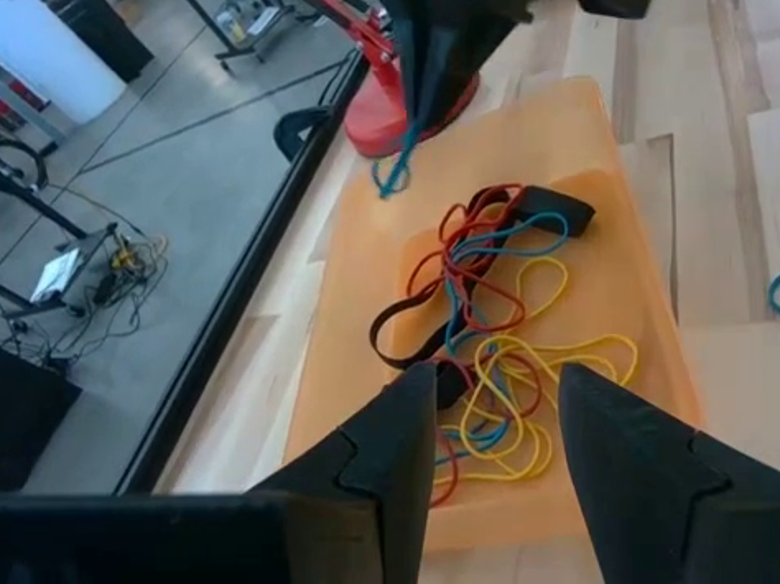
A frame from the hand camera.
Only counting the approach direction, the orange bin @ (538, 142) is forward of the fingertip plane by 316mm.
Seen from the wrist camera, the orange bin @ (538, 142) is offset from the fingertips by 54mm right.
